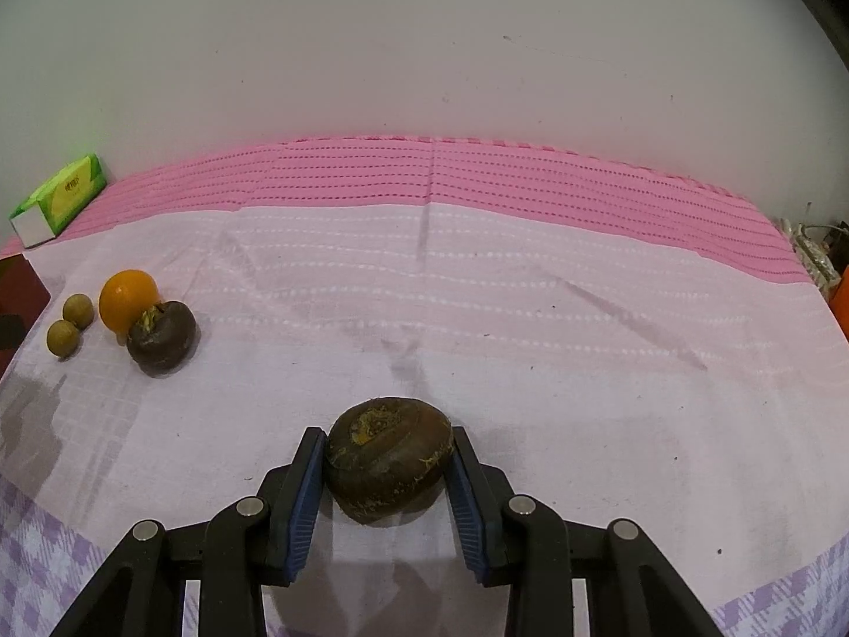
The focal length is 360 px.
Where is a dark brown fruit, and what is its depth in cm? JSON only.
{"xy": [390, 446], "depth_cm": 9.8}
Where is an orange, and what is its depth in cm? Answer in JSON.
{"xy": [130, 293], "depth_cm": 15.3}
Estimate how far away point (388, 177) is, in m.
0.264
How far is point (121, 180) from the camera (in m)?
0.366
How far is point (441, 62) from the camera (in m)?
0.263
